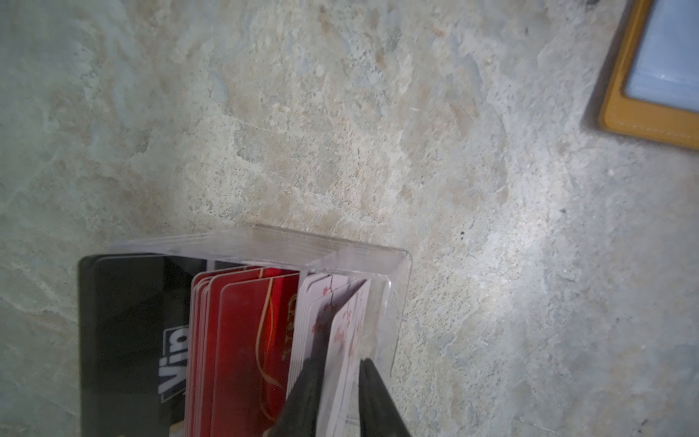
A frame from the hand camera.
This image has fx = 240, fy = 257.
Need depth of the spot at [387, 97] from the camera. I need it in m. Round it. -> approximately 0.13 m
The spot at [163, 297] vs the spot at [573, 389], which is nearer the lens? -> the spot at [163, 297]
What is the true 3D distance from the spot at [480, 366] to the spot at [97, 317]? I need it in m. Round it. -> approximately 0.18 m
How far does the grey card seen at [121, 321] lie from the point of view of this shot? I need it in m. Round it. -> approximately 0.08 m
In terms of distance from the camera, does the spot at [480, 366] exceed the spot at [97, 317]? -> yes
